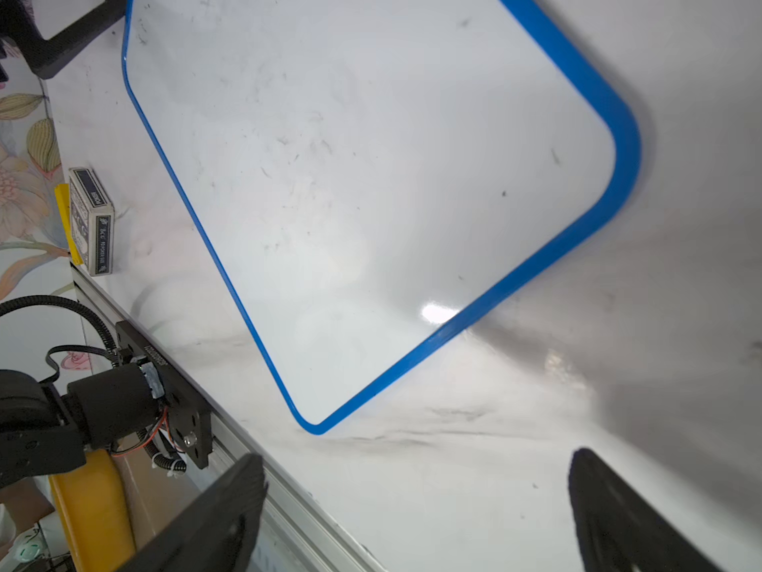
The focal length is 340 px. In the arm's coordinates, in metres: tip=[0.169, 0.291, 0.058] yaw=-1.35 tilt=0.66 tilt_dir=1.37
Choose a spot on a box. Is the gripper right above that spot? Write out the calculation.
Box: pixel (92, 209)
Where the gripper would land: (485, 405)
Offset right in the image ≈ -0.411 m
Offset up in the image ≈ 0.071 m
Image right, in the arm's axes = (cos(yaw), sin(yaw)) = (cos(-1.35), sin(-1.35)) = (0.219, -0.976)
Image up, in the arm's axes = (-sin(yaw), cos(yaw)) = (0.976, 0.219)
Move = offset right * image right + offset up * image up = -0.411 * (0.219, -0.976) + 0.071 * (0.976, 0.219) = (-0.021, 0.417) m
Target = tip + move = (0.169, 0.291) + (-0.021, 0.417) = (0.148, 0.708) m
Distance to move = sqrt((-0.021)^2 + 0.417^2) = 0.418 m
Lined up (within 0.02 m)? 0.418 >= 0.02, so no
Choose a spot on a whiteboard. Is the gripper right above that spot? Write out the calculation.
Whiteboard: pixel (395, 148)
Where the gripper would land: (485, 405)
Offset right in the image ≈ -0.041 m
Offset up in the image ≈ 0.092 m
Image right, in the arm's axes = (cos(yaw), sin(yaw)) = (cos(-1.35), sin(-1.35)) = (0.219, -0.976)
Image up, in the arm's axes = (-sin(yaw), cos(yaw)) = (0.976, 0.219)
Move = offset right * image right + offset up * image up = -0.041 * (0.219, -0.976) + 0.092 * (0.976, 0.219) = (0.081, 0.060) m
Target = tip + move = (0.169, 0.291) + (0.081, 0.060) = (0.250, 0.351) m
Distance to move = sqrt(0.081^2 + 0.060^2) = 0.101 m
Lined up (within 0.02 m)? 0.101 >= 0.02, so no
